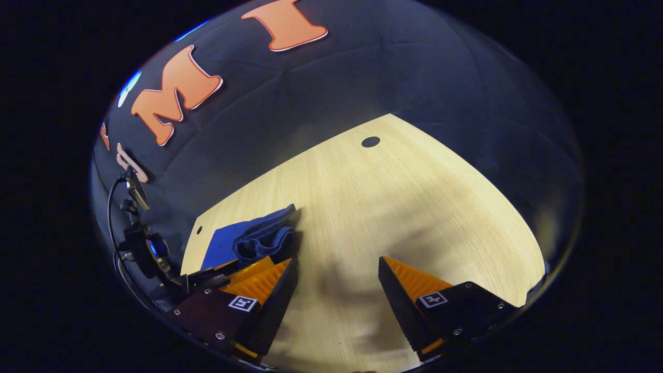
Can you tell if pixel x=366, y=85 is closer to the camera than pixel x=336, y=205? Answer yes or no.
No
